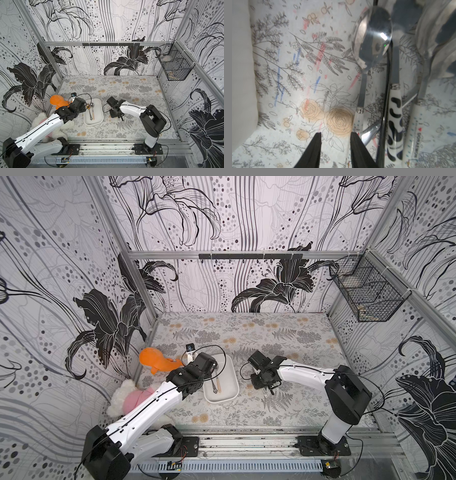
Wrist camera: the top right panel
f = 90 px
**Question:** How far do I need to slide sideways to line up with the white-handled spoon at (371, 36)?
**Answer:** 29 millimeters to the right

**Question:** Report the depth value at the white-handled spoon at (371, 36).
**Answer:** 80 millimeters

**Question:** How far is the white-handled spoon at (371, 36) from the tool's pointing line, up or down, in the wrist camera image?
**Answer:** 86 millimeters up

